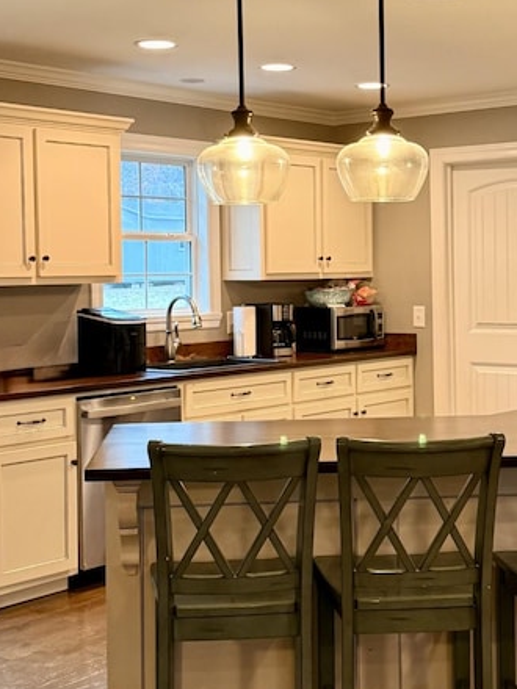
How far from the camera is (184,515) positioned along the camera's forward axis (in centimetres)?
307

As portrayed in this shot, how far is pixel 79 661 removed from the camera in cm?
413

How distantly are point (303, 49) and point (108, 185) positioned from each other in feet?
3.84

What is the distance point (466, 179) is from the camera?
6.52 meters

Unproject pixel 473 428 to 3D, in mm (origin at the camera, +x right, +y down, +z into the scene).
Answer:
(665, 259, 3401)

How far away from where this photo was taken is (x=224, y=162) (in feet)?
10.4

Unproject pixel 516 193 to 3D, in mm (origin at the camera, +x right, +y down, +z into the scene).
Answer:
(1488, -873, 6302)

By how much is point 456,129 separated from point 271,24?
237 cm

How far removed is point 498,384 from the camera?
21.2 feet

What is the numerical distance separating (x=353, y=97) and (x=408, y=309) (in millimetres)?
1341

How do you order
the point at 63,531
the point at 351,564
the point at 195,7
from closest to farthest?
the point at 351,564 → the point at 195,7 → the point at 63,531

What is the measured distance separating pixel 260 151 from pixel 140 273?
9.70 ft

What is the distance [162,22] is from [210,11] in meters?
0.27

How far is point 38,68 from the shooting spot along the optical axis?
17.5 feet

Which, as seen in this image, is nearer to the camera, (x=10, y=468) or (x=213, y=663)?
(x=213, y=663)

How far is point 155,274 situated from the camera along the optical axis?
6158 mm

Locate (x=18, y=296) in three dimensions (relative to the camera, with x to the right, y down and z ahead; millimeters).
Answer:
(-1138, -230, 5373)

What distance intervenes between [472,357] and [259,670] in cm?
375

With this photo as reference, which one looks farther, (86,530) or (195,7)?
(86,530)

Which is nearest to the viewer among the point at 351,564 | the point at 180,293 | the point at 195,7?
the point at 351,564

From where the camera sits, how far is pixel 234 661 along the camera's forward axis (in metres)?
3.15

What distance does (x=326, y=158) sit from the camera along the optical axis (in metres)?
6.59
